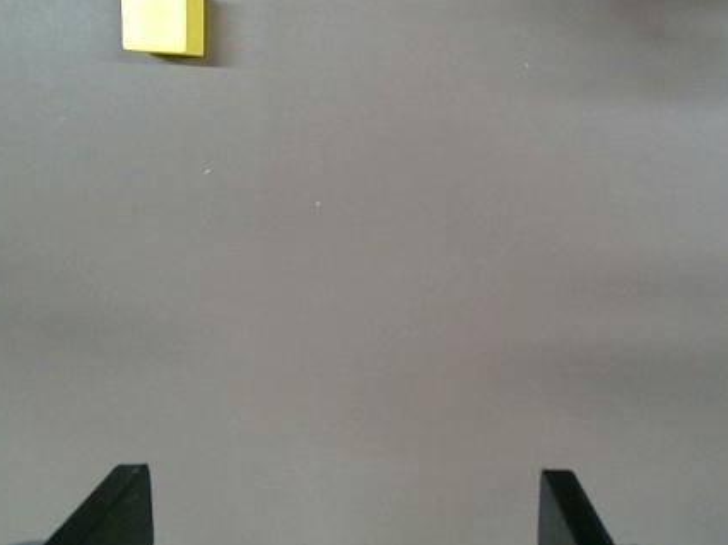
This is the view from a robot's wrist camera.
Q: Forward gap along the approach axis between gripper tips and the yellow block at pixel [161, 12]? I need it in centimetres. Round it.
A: 35 centimetres
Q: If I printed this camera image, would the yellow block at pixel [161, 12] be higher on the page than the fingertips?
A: yes
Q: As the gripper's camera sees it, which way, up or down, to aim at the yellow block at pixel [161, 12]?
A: up
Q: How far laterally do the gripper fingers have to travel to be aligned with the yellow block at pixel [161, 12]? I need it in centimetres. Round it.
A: left: 16 centimetres
